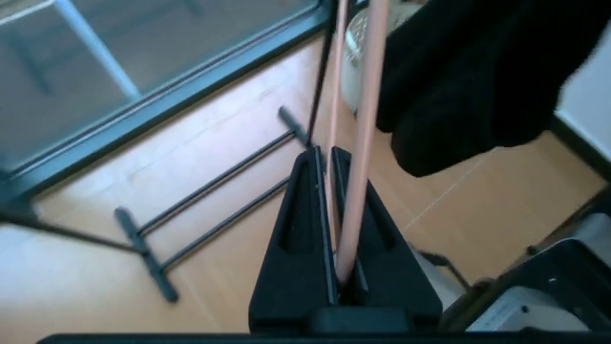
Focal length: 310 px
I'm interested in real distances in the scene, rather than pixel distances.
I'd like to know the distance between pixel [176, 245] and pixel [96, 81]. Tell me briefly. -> 24.6 inches or so.
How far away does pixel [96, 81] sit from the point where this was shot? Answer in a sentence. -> The depth is 41.0 inches.
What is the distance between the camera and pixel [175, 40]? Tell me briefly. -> Somewhere near 43.8 inches.
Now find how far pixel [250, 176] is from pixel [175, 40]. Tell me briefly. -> Straight line: 22.2 inches.
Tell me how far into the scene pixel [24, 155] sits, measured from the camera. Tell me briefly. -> Looks like 42.8 inches.
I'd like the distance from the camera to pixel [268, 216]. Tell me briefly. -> Around 46.5 inches.
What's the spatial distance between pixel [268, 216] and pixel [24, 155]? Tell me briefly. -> Roughly 35.3 inches.
